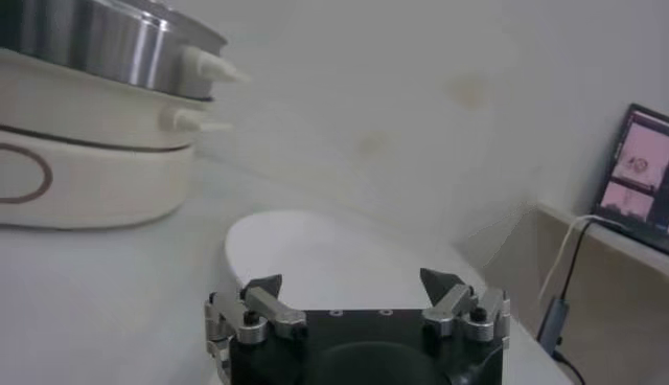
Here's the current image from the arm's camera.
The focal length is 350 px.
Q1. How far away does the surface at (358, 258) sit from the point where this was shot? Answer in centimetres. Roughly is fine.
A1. The depth is 49 centimetres.

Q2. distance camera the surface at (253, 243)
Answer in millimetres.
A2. About 396 millimetres from the camera.

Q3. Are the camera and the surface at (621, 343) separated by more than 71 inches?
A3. No.

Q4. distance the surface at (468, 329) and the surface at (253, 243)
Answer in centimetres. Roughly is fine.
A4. Close to 29 centimetres.

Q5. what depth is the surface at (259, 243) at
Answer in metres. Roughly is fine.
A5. It's 0.41 metres away.

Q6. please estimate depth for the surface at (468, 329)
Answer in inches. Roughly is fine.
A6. 6 inches or so.

